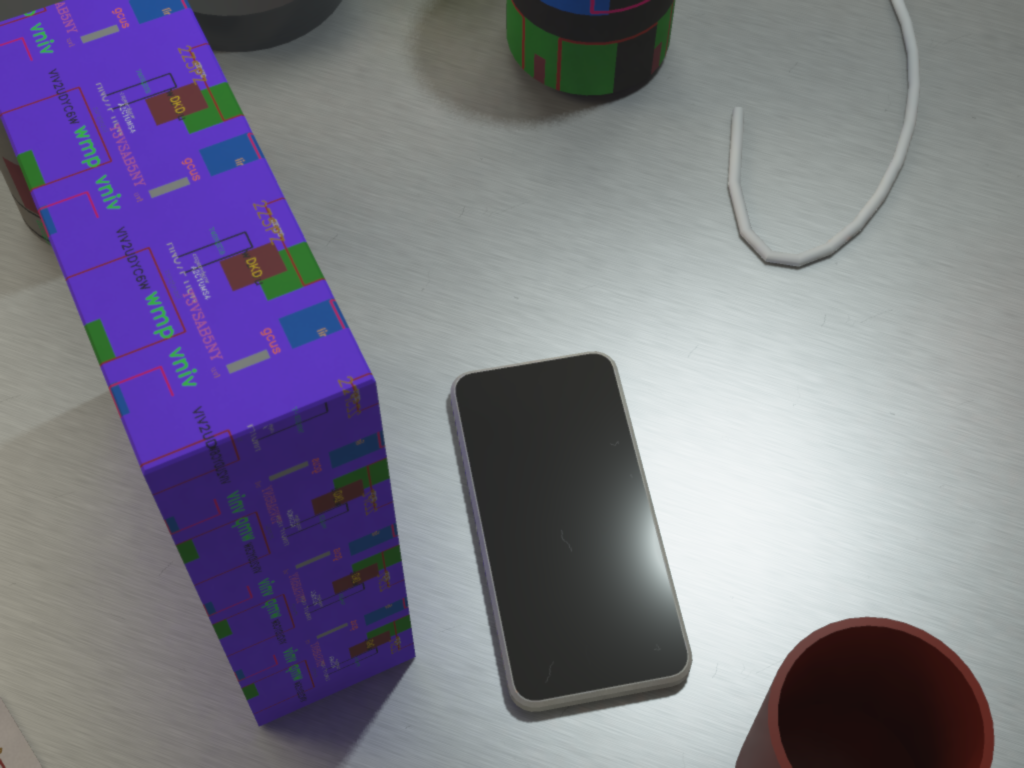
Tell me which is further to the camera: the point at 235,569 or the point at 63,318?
the point at 63,318

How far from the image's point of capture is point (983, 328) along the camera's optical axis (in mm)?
643

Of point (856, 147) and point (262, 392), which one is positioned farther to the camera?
point (856, 147)

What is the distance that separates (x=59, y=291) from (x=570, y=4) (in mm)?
244

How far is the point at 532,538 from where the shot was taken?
23.10 inches

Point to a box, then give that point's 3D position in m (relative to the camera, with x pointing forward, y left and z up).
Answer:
(213, 341), at (0.397, 0.076, 0.011)

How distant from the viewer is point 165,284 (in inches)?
15.94

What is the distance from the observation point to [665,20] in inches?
26.66

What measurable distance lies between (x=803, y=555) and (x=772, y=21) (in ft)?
0.880

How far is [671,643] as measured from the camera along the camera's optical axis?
0.567 m

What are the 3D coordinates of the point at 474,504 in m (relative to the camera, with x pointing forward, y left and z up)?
(0.595, 0.014, -0.046)

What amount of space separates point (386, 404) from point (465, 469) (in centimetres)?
4.6

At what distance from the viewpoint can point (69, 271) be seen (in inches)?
16.01

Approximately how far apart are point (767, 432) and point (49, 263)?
1.006 feet

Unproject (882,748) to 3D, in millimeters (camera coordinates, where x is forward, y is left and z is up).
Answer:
(553, -131, -129)

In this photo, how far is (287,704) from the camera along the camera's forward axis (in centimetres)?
55.3

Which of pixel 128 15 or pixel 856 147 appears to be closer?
pixel 128 15

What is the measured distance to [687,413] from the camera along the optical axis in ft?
2.043
